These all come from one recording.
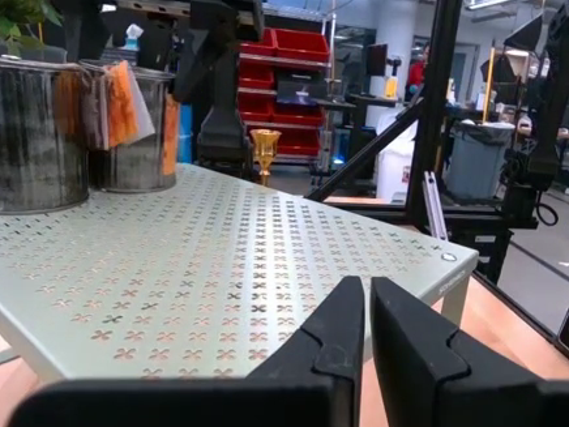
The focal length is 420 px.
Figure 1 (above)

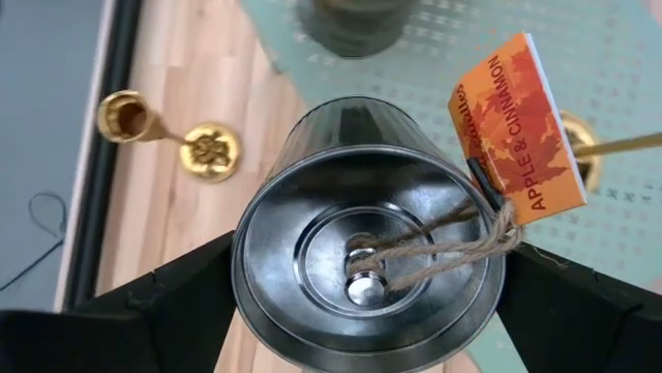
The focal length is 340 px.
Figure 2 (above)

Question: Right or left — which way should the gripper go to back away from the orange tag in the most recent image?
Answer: left

